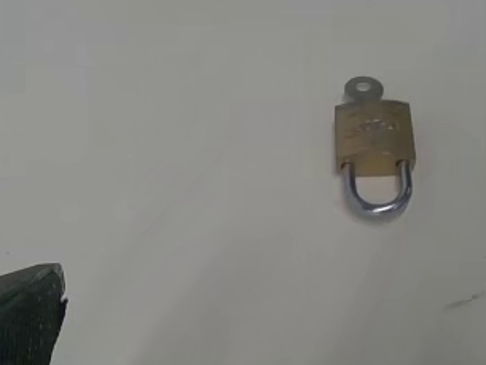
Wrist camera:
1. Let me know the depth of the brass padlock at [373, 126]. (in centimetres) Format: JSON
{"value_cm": 18.9}
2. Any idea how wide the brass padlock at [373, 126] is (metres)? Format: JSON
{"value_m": 0.023}
